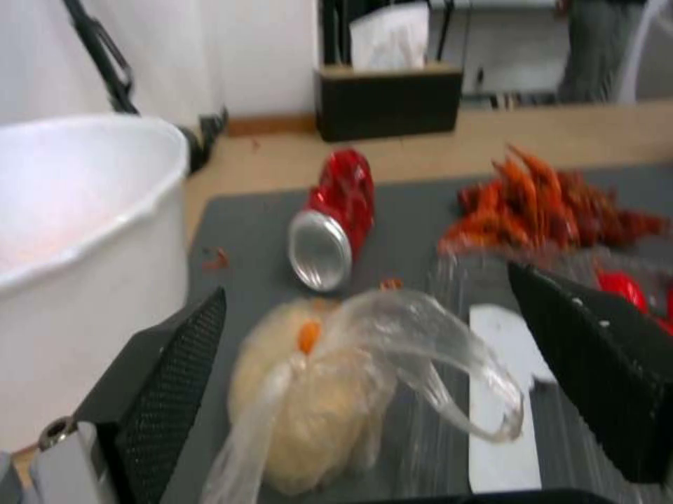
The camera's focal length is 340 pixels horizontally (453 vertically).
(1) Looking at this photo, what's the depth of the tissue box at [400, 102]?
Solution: Its depth is about 537 mm.
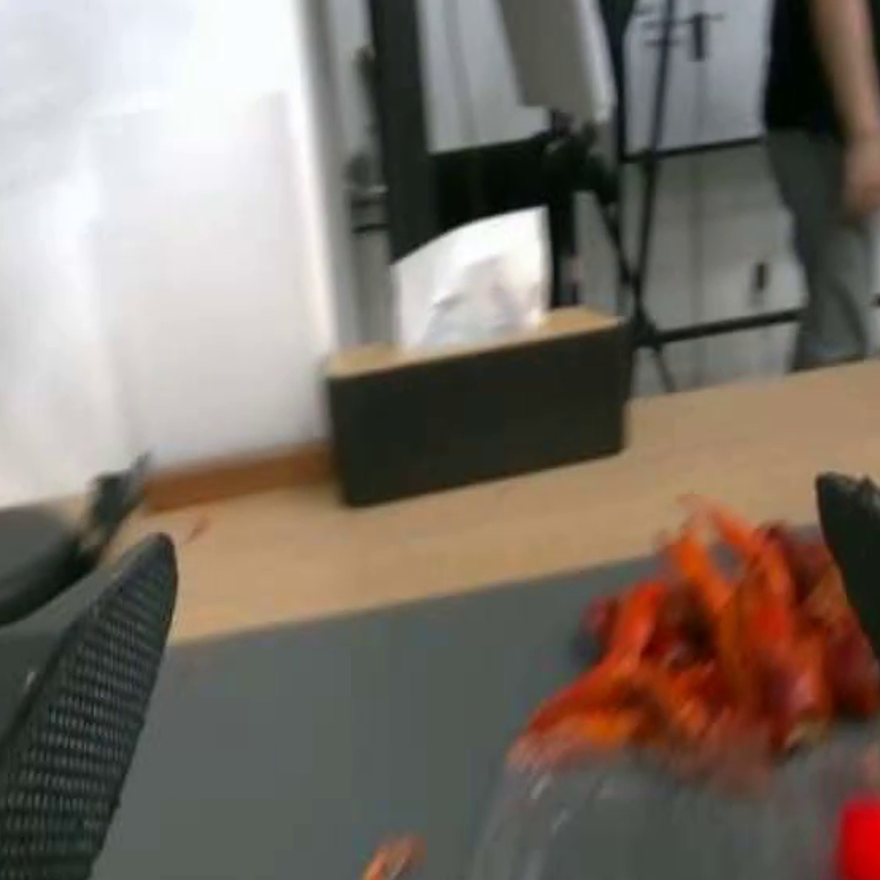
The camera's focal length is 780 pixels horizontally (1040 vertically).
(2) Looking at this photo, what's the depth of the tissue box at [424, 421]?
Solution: Its depth is about 570 mm.
